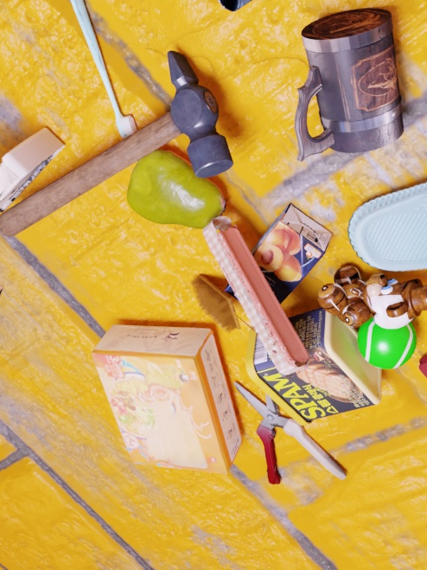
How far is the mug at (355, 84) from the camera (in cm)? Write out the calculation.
Edge pixels: (348, 10), (348, 152)
Physical size across the view ~ 12.8 cm
Apparent size = 152 - 10 = 142 px
Focal length ~ 790 px
Depth = focal length * physical size / apparent size = 790 * 12.8 / 142 = 71.2 cm
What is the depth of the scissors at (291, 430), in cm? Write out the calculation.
Edge pixels: (235, 382), (345, 477)
Physical size across the view ~ 19.5 cm
Apparent size = sqrt((345 - 235)**2 + (477 - 382)**2) = 145 px
Depth = focal length * physical size / apparent size = 790 * 19.5 / 145 = 106.2 cm
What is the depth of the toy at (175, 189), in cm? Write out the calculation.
Edge pixels: (126, 199), (224, 199)
Physical size across the view ~ 10.7 cm
Apparent size = 224 - 126 = 98 px
Depth = focal length * physical size / apparent size = 790 * 10.7 / 98 = 86.3 cm
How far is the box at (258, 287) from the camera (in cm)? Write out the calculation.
Edge pixels: (212, 220), (296, 369)
Physical size across the view ~ 18.1 cm
Apparent size = sqrt((296 - 212)**2 + (369 - 220)**2) = 171 px
Depth = focal length * physical size / apparent size = 790 * 18.1 / 171 = 83.6 cm
